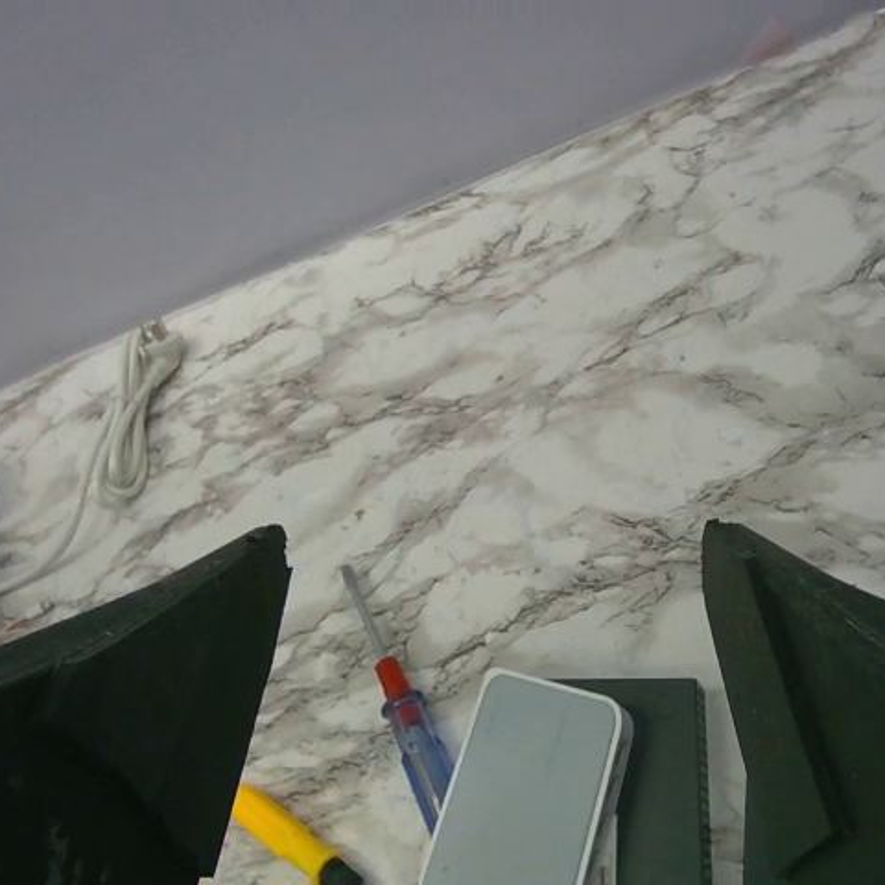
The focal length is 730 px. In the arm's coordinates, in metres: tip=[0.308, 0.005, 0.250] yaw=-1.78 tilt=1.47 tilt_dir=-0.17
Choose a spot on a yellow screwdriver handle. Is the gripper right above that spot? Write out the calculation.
Yellow screwdriver handle: at (268, 821)
Spot straight below the gripper: (694, 748)
Gap right in the image ≈ -0.228 m
Gap up in the image ≈ -0.018 m
Image right, in the arm's axes = (cos(yaw), sin(yaw)) = (cos(-1.78), sin(-1.78)) = (-0.208, -0.978)
Image up, in the arm's axes = (-sin(yaw), cos(yaw)) = (0.978, -0.208)
Move = gap right * image right + gap up * image up = -0.228 * (-0.208, -0.978) + (-0.018) * (0.978, -0.208) = (0.030, 0.227) m
New position = tip + move = (0.308, 0.005) + (0.030, 0.227) = (0.338, 0.232) m
Distance to move = sqrt(0.030^2 + 0.227^2) = 0.229 m
Lined up (within 0.02 m)? 0.229 >= 0.02, so no
